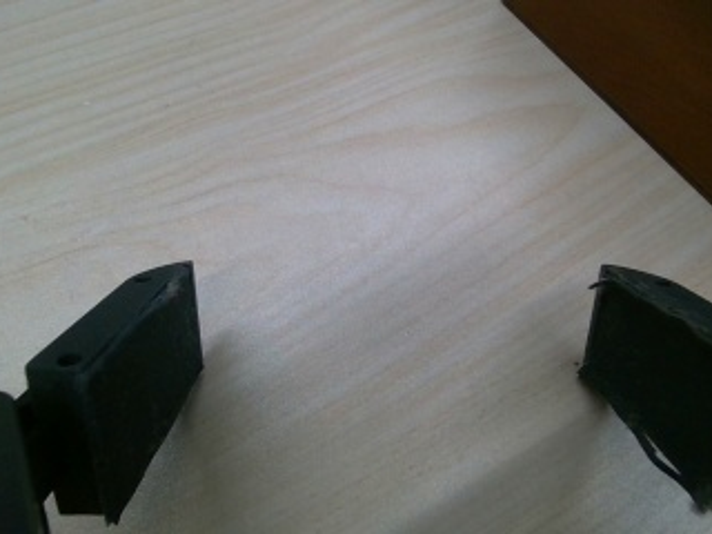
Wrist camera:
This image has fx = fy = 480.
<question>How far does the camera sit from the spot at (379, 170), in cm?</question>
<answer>12.5cm</answer>
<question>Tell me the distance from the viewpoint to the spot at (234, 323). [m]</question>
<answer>0.106m</answer>
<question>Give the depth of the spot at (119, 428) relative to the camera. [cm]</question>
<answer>6.7cm</answer>
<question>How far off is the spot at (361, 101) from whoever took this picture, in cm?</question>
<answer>13.7cm</answer>
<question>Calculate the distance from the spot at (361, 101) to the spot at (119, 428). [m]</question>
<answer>0.105m</answer>
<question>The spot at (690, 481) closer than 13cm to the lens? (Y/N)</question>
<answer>Y</answer>
